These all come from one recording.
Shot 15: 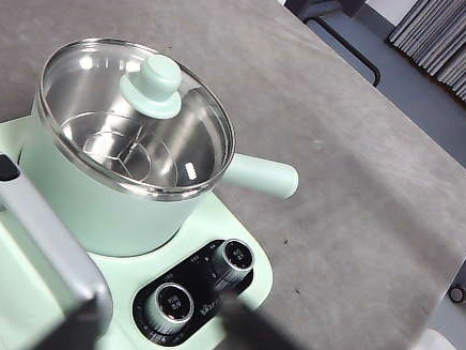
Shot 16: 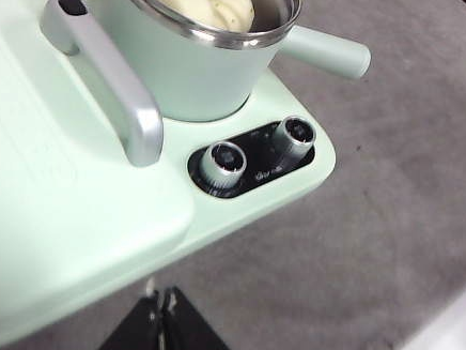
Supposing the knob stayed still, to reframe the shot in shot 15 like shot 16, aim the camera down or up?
down
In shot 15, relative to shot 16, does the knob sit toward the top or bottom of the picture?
bottom
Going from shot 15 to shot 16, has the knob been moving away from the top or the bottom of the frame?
the bottom
